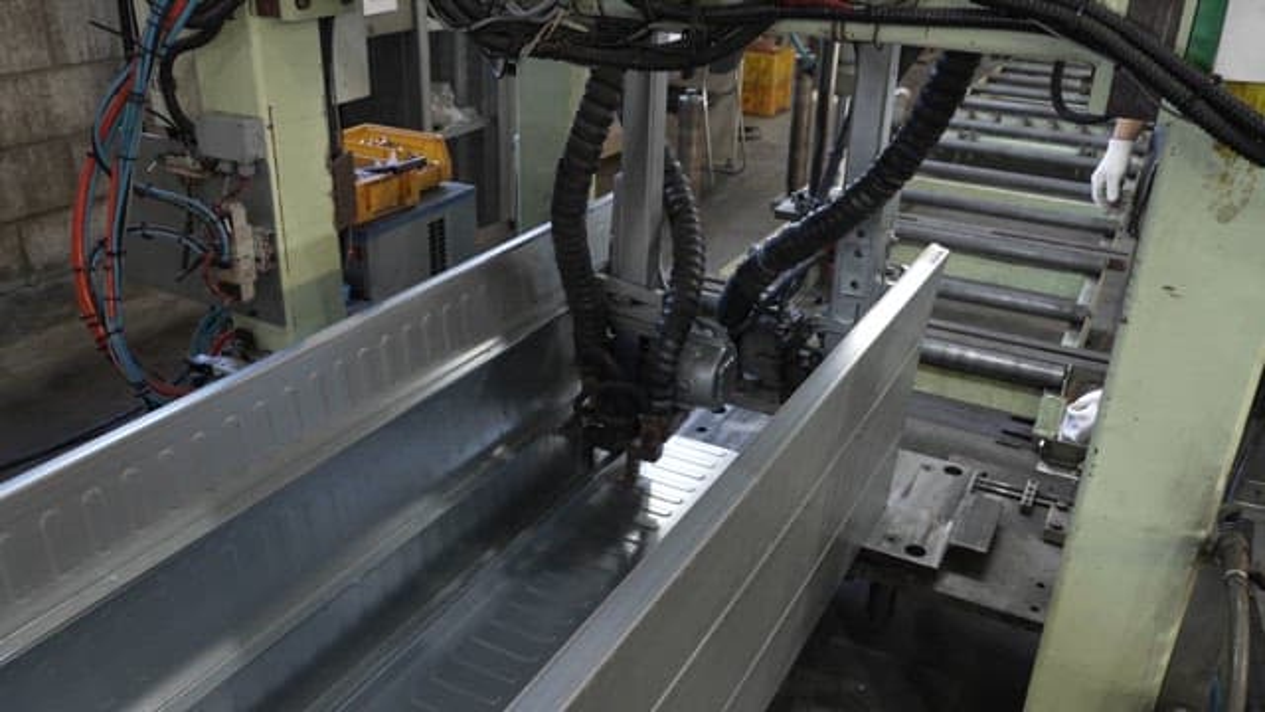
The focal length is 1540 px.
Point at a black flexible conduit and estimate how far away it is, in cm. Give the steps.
Pixel: (576, 222)
Endpoints: (584, 376), (591, 72)
Apparent size = sqrt((591 - 584)^2 + (376 - 72)^2) = 304 px
Physical size: about 63.1 cm
Distance from the camera = focal length * physical size / apparent size = 1540 * 63.1 / 304 = 319.7 cm
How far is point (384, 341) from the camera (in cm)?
297.4
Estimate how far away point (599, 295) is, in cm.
333.0
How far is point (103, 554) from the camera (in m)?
2.575
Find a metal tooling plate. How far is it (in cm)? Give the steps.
Pixel: (963, 540)
Endpoints: (890, 503), (1052, 584)
Apparent size = sqrt((1052 - 890)^2 + (584 - 503)^2) = 181 px
Physical size: about 38.7 cm
Distance from the camera = focal length * physical size / apparent size = 1540 * 38.7 / 181 = 329.3 cm
